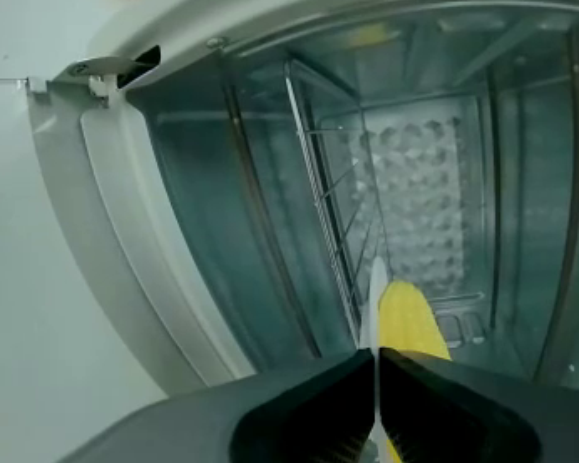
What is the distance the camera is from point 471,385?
0.175 feet

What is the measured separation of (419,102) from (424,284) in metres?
0.24

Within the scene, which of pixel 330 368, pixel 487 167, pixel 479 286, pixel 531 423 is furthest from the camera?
pixel 479 286

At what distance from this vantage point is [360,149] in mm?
276

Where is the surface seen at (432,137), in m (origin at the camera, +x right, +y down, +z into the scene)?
(0.153, -0.106, 0.237)

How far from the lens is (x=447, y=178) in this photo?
0.25 metres

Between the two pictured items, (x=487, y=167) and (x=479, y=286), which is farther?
(x=479, y=286)

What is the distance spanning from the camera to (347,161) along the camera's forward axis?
0.940 feet

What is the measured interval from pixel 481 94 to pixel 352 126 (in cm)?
14.3

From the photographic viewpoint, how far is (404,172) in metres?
0.27

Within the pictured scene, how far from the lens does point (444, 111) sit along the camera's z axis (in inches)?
8.49

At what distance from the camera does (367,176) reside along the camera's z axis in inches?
11.34

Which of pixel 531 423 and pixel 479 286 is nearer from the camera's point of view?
pixel 531 423

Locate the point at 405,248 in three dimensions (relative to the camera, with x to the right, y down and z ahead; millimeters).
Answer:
(152, 23, 309)

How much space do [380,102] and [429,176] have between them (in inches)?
4.04

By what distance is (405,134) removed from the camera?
0.25 meters

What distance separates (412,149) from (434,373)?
253mm
